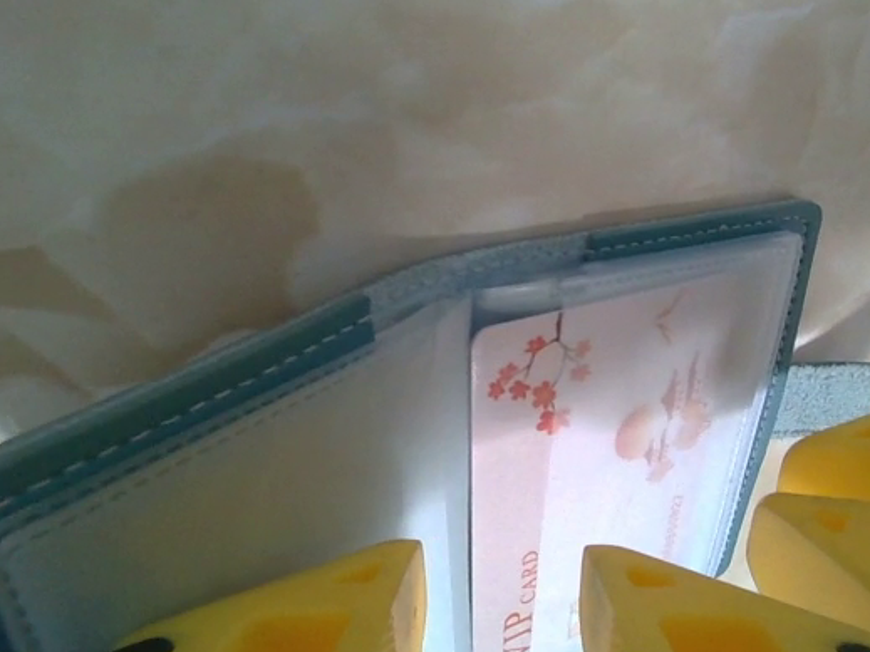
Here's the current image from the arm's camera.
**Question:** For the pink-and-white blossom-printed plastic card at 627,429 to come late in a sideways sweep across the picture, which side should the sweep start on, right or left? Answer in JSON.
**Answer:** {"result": "left"}

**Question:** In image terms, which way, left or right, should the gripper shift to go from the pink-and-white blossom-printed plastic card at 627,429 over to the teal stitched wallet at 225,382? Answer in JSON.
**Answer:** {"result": "left"}

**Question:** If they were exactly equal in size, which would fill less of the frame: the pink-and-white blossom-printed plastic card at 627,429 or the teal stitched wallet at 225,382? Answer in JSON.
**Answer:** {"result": "the pink-and-white blossom-printed plastic card"}

